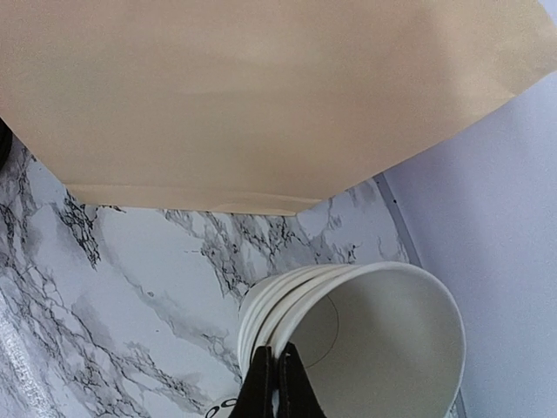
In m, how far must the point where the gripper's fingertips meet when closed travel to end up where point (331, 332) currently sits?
0.11

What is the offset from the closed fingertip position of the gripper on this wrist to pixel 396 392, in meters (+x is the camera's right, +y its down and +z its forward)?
(0.064, 0.045, 0.034)

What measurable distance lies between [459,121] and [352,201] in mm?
224

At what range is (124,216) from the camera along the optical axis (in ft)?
0.82

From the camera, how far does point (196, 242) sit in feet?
0.88

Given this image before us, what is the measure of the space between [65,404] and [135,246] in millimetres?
170

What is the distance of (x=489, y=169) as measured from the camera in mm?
246

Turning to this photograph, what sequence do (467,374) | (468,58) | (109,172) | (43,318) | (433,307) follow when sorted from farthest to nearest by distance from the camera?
(467,374) > (43,318) > (109,172) > (433,307) > (468,58)

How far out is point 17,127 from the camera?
3.83 inches

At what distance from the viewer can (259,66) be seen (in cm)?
8.5

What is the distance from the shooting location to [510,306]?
0.26 metres

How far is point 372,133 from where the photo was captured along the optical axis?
0.13m

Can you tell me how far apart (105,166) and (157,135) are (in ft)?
0.18

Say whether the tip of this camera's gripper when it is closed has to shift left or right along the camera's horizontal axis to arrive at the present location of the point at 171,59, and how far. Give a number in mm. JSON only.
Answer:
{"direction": "left", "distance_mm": 30}

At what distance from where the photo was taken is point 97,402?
199mm

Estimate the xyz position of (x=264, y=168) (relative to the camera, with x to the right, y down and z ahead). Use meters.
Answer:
(-0.004, -0.022, 0.172)

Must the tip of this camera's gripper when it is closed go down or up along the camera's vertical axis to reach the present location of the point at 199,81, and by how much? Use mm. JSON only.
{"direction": "up", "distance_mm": 92}

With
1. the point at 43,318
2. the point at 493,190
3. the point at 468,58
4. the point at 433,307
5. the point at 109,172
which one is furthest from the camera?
the point at 493,190

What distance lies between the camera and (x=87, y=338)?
0.21 meters

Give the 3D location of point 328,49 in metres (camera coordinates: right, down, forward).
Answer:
(0.017, -0.046, 0.078)

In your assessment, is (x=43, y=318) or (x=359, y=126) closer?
(x=359, y=126)

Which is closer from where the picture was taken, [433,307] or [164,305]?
[433,307]

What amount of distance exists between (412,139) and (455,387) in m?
0.12

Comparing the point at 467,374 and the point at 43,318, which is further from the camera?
the point at 467,374

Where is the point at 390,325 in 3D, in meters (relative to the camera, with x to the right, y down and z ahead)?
(0.065, 0.065, 0.147)

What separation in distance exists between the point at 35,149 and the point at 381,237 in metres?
0.34
